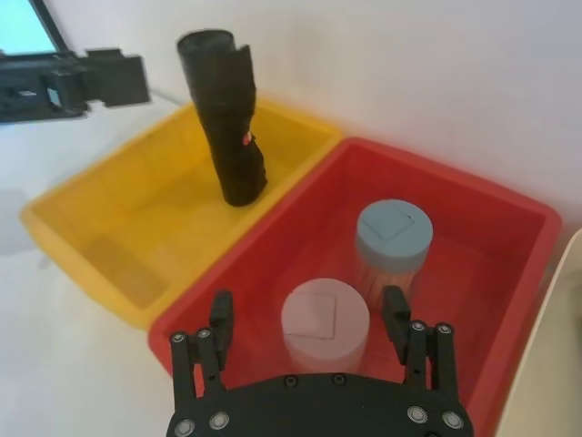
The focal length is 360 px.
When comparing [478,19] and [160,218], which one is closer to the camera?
[478,19]

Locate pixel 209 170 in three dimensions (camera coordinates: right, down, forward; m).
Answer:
(-0.093, -0.054, 0.410)

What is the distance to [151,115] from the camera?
0.50m

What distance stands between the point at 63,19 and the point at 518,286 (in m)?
0.73

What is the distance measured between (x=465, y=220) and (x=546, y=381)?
12.6cm

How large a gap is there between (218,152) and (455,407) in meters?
0.27

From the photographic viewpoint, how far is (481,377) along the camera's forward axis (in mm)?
183

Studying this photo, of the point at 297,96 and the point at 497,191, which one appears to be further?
the point at 297,96

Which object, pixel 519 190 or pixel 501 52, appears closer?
pixel 501 52

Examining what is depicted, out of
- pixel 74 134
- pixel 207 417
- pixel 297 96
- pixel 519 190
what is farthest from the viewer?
pixel 74 134

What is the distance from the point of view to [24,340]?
294 mm

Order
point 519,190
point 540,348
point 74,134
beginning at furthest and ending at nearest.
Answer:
point 74,134 > point 519,190 > point 540,348

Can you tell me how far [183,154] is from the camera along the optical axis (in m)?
0.40

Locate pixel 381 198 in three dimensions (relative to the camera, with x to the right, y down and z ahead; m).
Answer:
(0.085, -0.018, 0.338)

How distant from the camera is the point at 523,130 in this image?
0.835ft

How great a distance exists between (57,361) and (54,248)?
92 mm

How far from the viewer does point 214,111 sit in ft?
0.92

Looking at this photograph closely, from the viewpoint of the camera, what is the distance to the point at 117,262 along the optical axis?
1.100 feet

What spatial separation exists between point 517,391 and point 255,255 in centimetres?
20.2

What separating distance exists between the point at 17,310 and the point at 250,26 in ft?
1.11

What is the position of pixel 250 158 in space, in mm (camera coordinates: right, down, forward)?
(-38, -54, 332)

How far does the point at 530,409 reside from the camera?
0.764 ft

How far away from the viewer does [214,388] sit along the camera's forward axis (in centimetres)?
12.2
